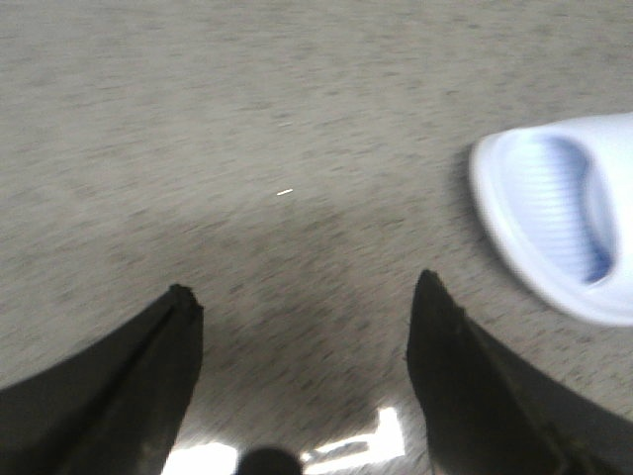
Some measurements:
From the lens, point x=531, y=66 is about 27.8 cm away.
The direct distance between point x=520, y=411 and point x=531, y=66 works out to 25.2 cm.
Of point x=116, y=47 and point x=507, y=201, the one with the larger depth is point x=116, y=47.
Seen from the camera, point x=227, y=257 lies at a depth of 23.2 cm.
